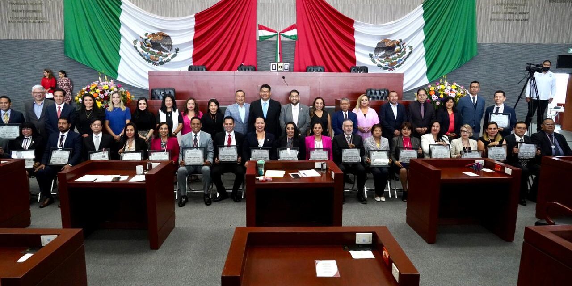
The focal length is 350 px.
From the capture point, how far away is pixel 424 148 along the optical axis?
5398 millimetres

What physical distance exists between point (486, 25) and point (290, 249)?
10.7m

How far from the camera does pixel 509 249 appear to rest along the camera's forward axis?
361 cm

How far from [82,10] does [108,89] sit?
4.19 meters

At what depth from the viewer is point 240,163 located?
524 cm

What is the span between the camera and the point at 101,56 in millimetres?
9180

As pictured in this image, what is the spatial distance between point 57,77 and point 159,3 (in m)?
3.52

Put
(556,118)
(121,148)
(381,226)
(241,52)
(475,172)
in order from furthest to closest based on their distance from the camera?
(556,118) → (241,52) → (121,148) → (475,172) → (381,226)

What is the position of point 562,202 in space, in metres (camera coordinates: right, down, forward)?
(3.34, 0.72, 4.20)

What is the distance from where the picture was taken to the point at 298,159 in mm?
5270

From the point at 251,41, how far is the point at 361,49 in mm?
3021

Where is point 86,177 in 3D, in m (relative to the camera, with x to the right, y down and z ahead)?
(-2.08, 0.36, 3.64)

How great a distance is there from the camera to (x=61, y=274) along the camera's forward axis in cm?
196

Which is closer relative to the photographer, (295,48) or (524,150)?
(524,150)

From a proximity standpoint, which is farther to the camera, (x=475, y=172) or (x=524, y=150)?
(x=524, y=150)

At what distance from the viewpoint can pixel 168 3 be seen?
9672 millimetres

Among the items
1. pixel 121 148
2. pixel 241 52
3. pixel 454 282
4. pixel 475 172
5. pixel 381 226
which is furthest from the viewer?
pixel 241 52

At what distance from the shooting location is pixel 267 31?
971 cm

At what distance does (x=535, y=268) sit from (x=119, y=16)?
32.5 feet

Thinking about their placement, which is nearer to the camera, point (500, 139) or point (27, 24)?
point (500, 139)

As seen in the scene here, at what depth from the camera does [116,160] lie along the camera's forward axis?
4.03m

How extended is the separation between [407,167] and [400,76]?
3.33m

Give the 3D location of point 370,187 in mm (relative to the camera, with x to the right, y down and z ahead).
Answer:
(1408, 740, 5789)
